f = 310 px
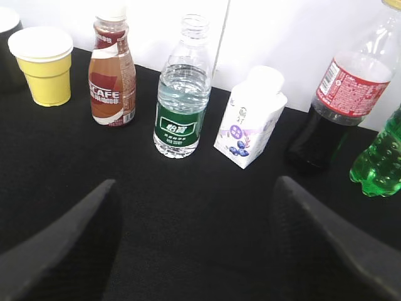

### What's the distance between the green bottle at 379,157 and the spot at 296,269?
13.0in

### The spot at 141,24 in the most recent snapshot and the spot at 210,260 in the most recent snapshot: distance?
14.6in

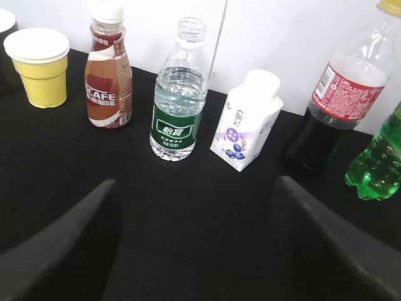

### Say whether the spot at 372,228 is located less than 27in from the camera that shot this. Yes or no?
yes

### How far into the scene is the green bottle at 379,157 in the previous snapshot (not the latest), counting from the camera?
14.6in

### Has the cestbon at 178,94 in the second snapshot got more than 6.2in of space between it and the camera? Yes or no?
yes

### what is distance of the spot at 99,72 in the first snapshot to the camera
14.0in

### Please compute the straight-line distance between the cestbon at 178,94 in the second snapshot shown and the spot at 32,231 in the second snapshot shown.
7.6in

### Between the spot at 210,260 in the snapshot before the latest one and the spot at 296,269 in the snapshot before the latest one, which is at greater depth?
the spot at 210,260 in the snapshot before the latest one

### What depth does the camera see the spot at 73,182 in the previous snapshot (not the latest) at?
13.1in

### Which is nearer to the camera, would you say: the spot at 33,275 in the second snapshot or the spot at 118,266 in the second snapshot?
the spot at 33,275 in the second snapshot

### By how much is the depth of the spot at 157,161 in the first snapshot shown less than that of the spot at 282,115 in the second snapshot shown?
5.2in

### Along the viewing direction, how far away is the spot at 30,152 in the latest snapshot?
13.9in

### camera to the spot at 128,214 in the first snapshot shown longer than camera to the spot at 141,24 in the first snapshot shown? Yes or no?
no

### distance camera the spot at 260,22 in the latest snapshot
17.6in

